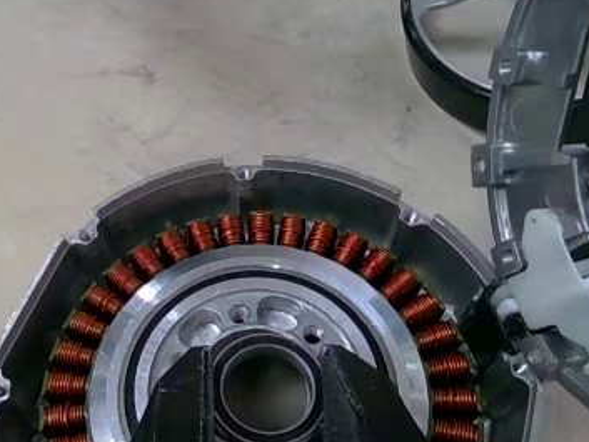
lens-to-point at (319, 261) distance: 11.4 cm.
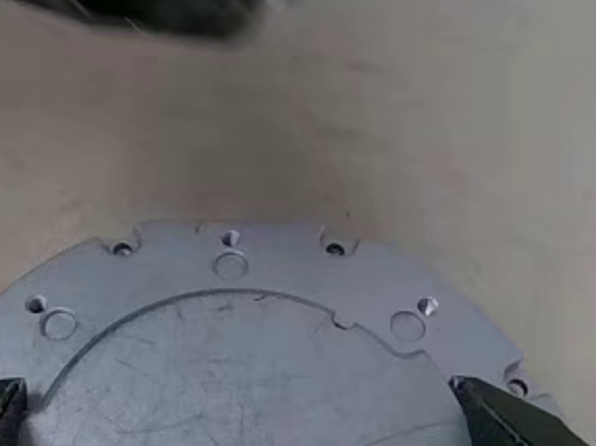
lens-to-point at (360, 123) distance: 18.6 cm.
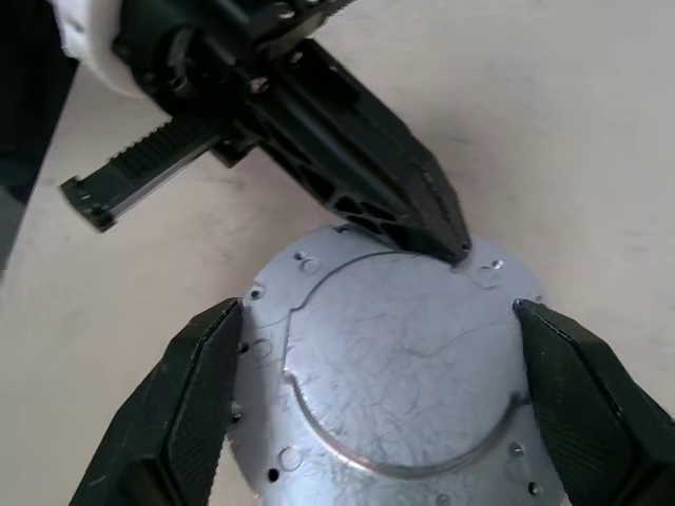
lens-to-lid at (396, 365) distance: 9.2 cm.
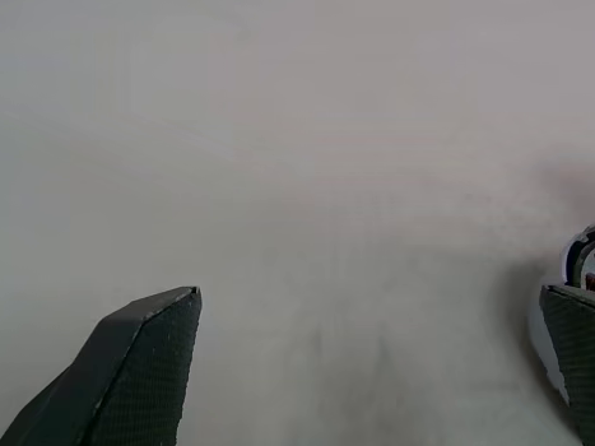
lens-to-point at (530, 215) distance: 22.6 cm.
